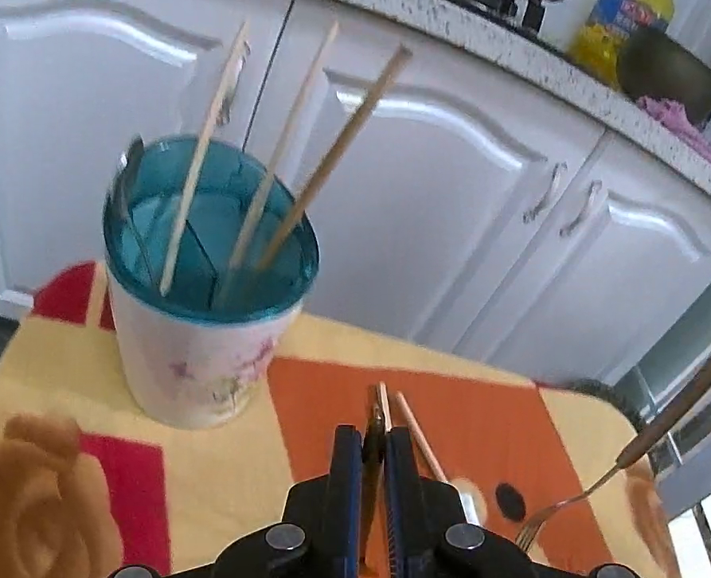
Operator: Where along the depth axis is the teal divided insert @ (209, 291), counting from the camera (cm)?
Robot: Approximately 27.6 centimetres
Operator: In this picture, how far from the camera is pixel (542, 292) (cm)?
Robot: Approximately 79.8 centimetres
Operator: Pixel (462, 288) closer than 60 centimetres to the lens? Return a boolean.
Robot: False
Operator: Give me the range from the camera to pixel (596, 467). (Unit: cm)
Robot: Approximately 40.0 centimetres
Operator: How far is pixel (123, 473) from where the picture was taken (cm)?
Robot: Approximately 25.4 centimetres
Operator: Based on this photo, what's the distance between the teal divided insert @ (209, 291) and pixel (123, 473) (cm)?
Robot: Approximately 12.1 centimetres
